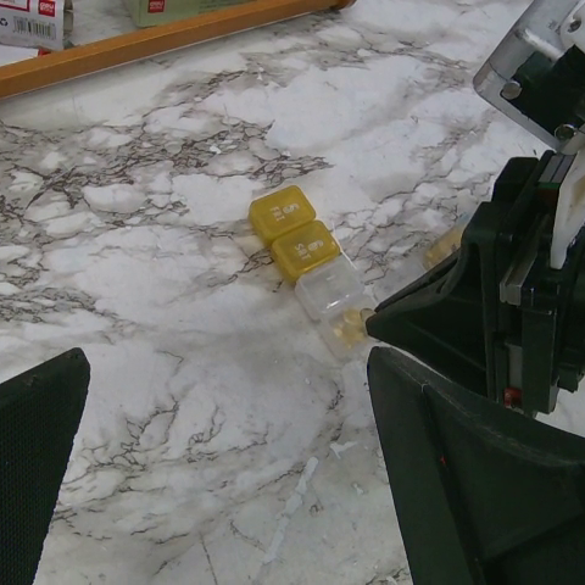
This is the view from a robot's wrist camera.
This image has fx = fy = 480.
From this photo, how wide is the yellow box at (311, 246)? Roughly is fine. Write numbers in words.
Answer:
one inch
